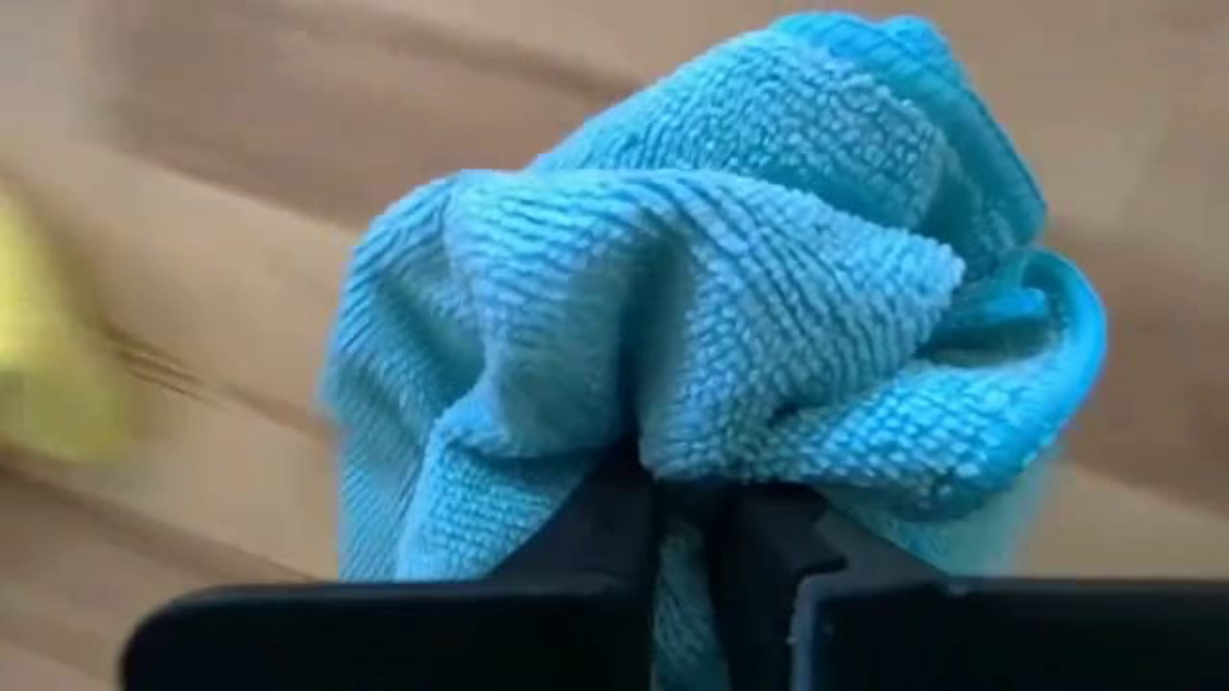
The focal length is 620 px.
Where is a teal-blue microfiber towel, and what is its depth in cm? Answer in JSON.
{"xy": [749, 286], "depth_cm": 7.6}
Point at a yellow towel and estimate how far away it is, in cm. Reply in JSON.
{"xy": [62, 392], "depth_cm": 12.9}
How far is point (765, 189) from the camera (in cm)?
7.8
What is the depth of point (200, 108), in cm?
12.9
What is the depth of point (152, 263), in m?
0.140
